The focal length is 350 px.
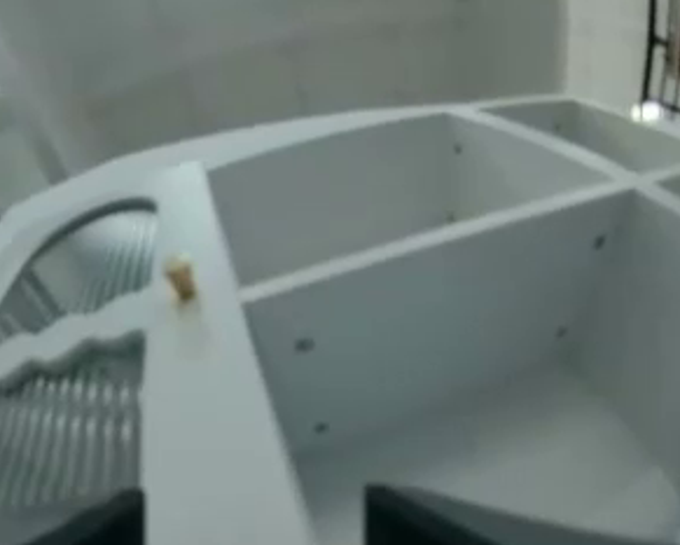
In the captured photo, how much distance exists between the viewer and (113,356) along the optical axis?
179mm

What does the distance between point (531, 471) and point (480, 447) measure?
6.0 cm

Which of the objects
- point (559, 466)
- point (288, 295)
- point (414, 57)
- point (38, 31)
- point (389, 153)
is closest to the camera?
point (288, 295)

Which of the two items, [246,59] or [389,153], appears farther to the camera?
[246,59]

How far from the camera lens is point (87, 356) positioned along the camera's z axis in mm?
179

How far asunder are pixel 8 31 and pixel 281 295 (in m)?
4.054

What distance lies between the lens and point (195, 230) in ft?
0.911

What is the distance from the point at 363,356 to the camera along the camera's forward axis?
288mm

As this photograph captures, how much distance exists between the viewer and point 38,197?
1628 millimetres

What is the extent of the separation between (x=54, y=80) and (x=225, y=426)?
4.427 m

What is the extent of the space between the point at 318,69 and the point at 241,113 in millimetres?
1040

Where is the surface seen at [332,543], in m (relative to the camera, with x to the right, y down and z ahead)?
(0.005, 0.257, 0.281)

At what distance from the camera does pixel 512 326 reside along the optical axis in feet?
1.158

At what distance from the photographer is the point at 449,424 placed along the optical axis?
0.379 m

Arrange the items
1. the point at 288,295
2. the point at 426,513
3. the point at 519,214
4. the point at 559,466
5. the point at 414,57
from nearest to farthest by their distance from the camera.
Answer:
the point at 426,513 → the point at 288,295 → the point at 519,214 → the point at 559,466 → the point at 414,57

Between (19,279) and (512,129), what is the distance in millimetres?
621

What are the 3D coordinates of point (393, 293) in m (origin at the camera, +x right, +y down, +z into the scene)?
(0.039, 0.015, 0.261)

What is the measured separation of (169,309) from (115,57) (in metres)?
4.283

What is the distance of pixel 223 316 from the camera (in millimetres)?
188

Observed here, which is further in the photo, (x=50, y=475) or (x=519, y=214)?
(x=519, y=214)

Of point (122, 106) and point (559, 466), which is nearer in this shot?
point (559, 466)

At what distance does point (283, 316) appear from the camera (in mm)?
234

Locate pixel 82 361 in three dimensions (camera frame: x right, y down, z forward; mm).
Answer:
(-158, 53, 176)
